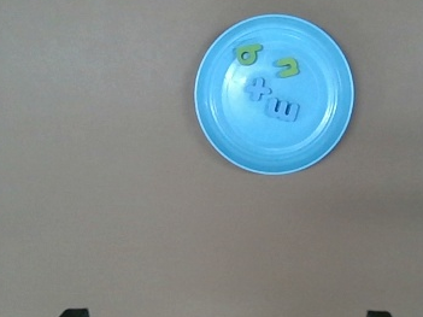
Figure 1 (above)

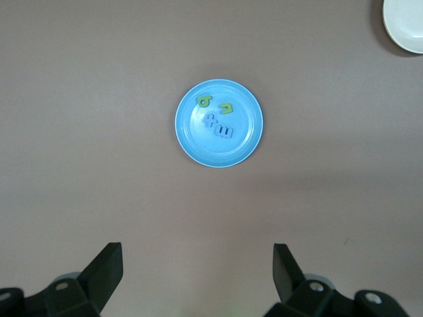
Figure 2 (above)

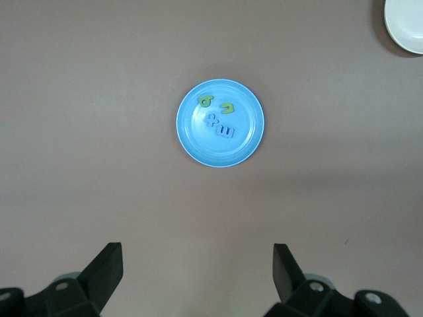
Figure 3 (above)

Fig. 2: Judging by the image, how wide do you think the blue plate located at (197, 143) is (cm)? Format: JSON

{"answer_cm": 19.8}

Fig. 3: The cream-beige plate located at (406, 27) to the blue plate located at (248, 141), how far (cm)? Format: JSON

{"answer_cm": 41.9}

